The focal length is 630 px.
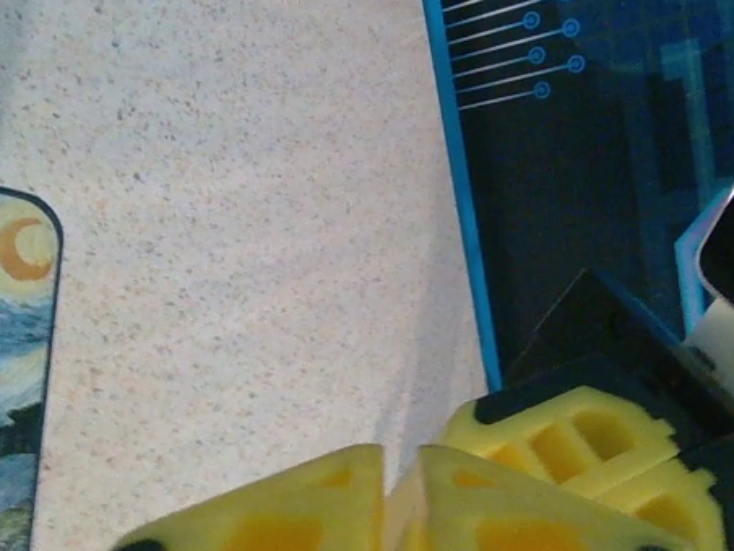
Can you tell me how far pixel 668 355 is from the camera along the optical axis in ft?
0.466

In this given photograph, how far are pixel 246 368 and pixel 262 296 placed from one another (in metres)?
0.046

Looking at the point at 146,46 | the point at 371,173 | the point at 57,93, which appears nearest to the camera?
the point at 57,93

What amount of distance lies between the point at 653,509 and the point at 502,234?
0.608 metres

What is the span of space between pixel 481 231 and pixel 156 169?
0.450 meters

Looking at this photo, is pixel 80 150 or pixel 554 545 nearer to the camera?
pixel 554 545

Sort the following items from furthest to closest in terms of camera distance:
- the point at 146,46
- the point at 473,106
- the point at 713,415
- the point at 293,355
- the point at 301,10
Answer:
the point at 473,106, the point at 301,10, the point at 293,355, the point at 146,46, the point at 713,415

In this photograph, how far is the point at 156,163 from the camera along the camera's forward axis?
33.8 cm

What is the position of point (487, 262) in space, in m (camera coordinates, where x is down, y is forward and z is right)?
(-0.015, 0.720, 0.139)

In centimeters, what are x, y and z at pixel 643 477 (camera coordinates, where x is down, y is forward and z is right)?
(3.6, 11.4, 5.0)

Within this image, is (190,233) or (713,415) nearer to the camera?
(713,415)

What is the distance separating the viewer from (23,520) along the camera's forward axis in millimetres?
195

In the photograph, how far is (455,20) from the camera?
68.7 centimetres

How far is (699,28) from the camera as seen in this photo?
0.565 metres

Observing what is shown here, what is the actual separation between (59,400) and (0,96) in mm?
134

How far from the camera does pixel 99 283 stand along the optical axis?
1.001ft

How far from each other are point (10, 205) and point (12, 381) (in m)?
0.053

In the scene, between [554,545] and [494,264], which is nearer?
[554,545]

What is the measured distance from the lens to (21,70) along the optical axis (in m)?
0.279

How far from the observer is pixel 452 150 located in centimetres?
68.0

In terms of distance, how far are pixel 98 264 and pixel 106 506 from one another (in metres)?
0.112

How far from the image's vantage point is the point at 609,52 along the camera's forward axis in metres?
0.610

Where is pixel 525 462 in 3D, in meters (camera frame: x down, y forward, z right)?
(0.033, 0.114, 0.028)
